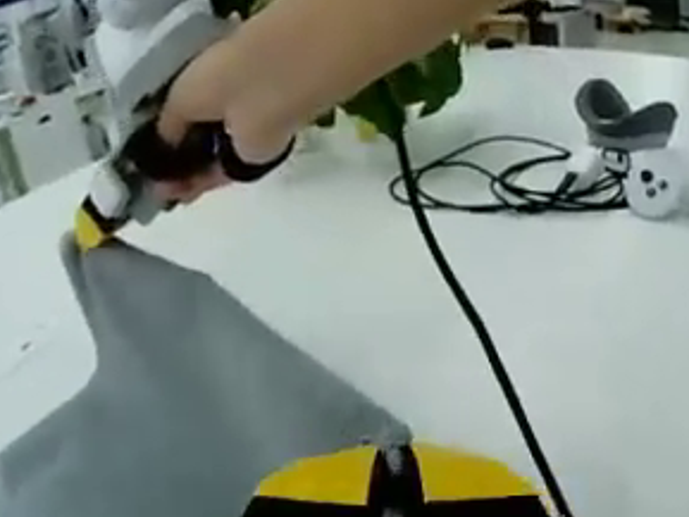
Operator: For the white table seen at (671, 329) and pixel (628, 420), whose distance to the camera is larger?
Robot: The white table seen at (671, 329)
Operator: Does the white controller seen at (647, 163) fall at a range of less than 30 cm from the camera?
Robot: No
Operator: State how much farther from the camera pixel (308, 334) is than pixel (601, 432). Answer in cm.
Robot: Around 14.0 cm
